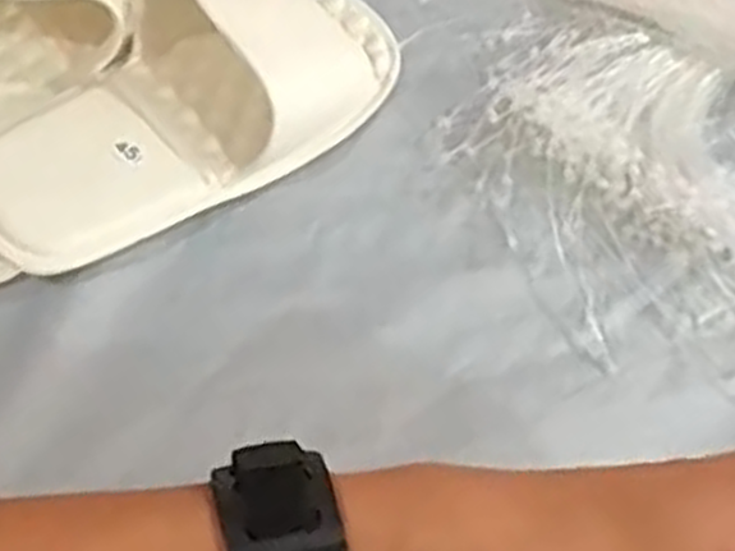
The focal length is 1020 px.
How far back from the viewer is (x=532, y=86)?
50.4 cm

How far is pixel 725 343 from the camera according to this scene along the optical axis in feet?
1.49

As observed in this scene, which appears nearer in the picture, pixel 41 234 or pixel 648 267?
pixel 41 234

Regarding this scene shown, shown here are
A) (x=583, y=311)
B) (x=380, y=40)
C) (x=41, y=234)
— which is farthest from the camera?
(x=380, y=40)

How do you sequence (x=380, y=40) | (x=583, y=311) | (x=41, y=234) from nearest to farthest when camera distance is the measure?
1. (x=41, y=234)
2. (x=583, y=311)
3. (x=380, y=40)

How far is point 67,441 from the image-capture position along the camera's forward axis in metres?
0.37

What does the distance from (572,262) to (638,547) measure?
0.530ft

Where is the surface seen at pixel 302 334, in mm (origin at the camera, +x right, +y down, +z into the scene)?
(-27, 24, 415)

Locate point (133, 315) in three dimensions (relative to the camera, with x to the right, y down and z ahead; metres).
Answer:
(-0.093, 0.016, 0.400)

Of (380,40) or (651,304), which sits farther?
(380,40)

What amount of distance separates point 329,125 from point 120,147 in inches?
3.88

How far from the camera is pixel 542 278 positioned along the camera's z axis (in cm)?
45.4

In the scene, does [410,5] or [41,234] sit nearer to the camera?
[41,234]

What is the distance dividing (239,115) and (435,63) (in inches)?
4.41

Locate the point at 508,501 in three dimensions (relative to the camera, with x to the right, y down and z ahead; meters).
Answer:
(0.041, 0.068, 0.326)

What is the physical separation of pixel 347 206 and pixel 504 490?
0.540 ft

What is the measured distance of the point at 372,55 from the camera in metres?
0.49

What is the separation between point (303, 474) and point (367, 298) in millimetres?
130

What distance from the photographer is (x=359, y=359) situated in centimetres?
41.4

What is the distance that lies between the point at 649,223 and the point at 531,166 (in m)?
0.06

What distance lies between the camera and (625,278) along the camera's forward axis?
462 mm

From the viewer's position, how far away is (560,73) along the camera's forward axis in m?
0.52

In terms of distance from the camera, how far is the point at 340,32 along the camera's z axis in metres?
0.48
